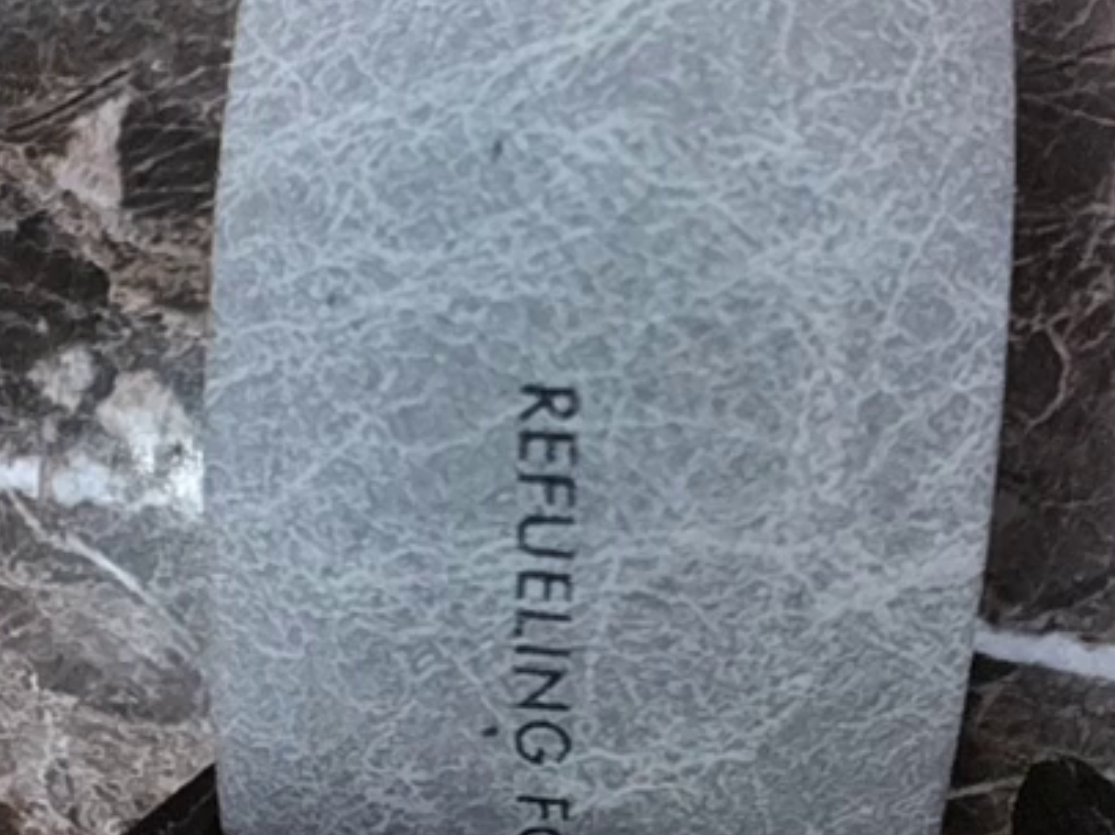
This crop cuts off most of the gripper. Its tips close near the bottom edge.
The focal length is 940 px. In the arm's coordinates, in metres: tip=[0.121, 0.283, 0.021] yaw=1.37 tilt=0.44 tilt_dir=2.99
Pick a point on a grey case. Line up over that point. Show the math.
Grey case: at (616, 221)
Spot straight below the gripper: (645, 826)
Offset right in the image: about -0.001 m
Offset up in the image: about 0.061 m
Image right, in the arm's axes = (cos(yaw), sin(yaw)) = (cos(1.37), sin(1.37)) = (0.199, 0.980)
Image up, in the arm's axes = (-sin(yaw), cos(yaw)) = (-0.980, 0.199)
Move = offset right * image right + offset up * image up = -0.001 * (0.199, 0.980) + 0.061 * (-0.980, 0.199) = (-0.060, 0.011) m
Goal = tip + move = (0.121, 0.283) + (-0.060, 0.011) = (0.061, 0.294) m
Length of the move = sqrt((-0.060)^2 + 0.011^2) = 0.061 m
Lined up already (within 0.02 m)? 0.061 >= 0.02, so no
